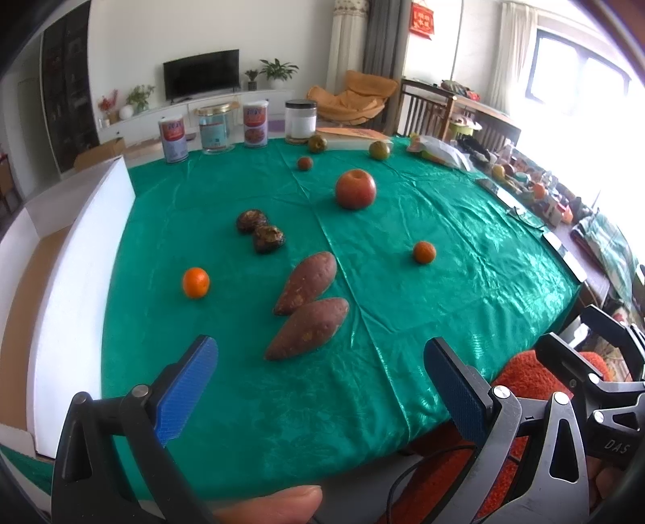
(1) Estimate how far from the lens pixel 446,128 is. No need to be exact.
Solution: 1658 mm
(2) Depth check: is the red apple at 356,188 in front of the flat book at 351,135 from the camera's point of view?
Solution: yes
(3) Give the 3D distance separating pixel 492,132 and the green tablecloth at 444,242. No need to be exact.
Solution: 3267 mm
